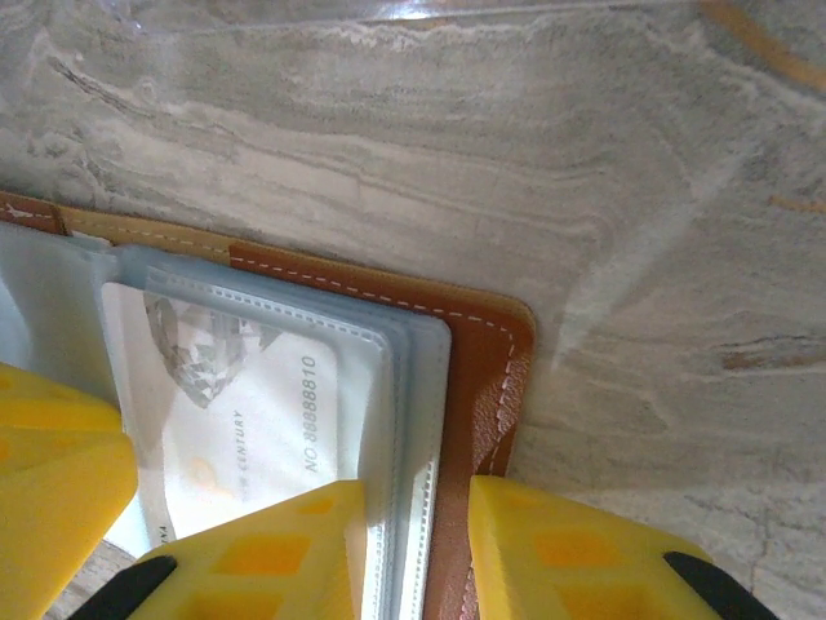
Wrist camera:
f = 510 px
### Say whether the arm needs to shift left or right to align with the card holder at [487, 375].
Confirmed: right.

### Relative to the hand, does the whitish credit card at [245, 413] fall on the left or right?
left

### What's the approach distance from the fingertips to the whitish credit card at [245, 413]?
Around 13 mm to go.

